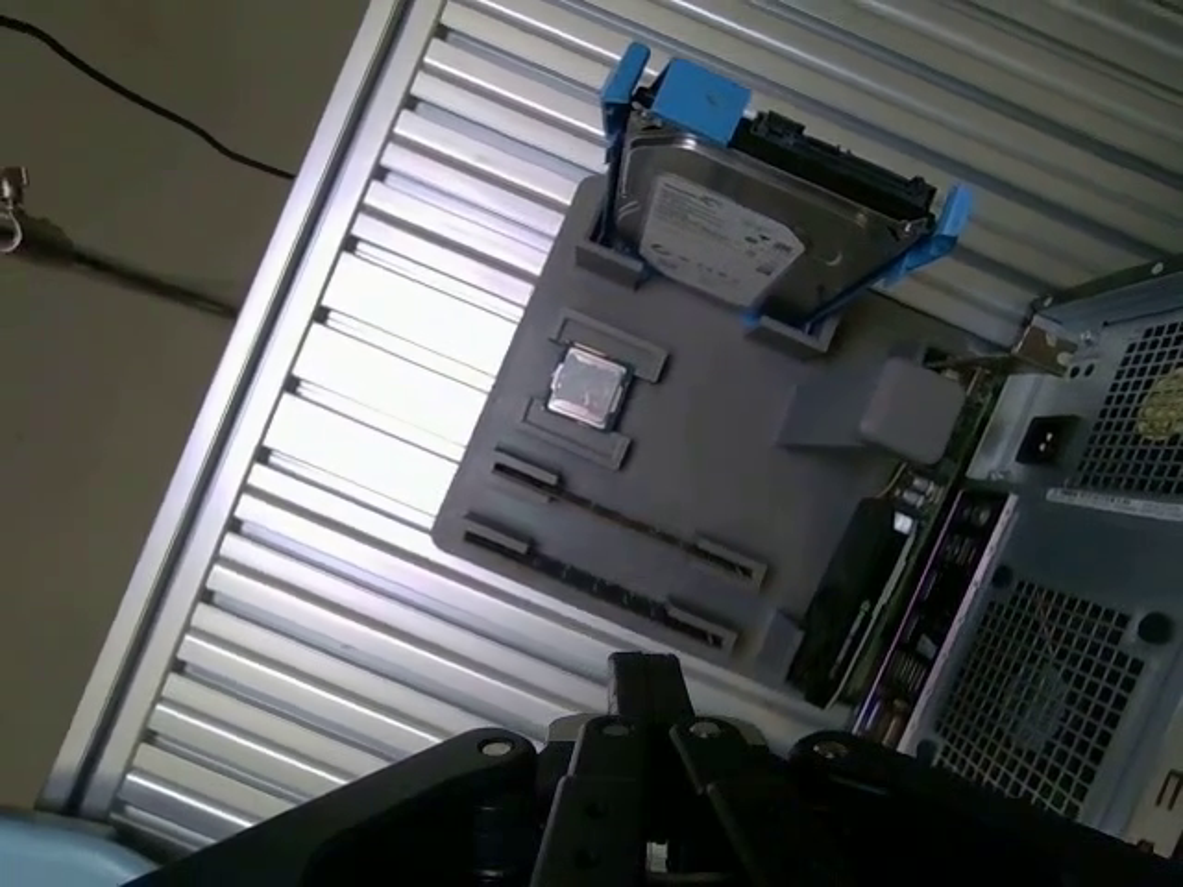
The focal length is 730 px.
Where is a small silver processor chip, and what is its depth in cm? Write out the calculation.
Location: (588, 383)
Edge pixels: (553, 373), (620, 400)
Size in pixels = √((620 − 553)² + (400 − 373)²) = 72 px
Real size ≈ 3.5 cm
Depth = focal length × real size / size in pixels = 730 × 3.5 / 72 = 35.5 cm
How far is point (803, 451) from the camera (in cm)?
37.1
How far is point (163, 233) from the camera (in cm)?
106.1
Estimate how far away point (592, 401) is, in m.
0.358
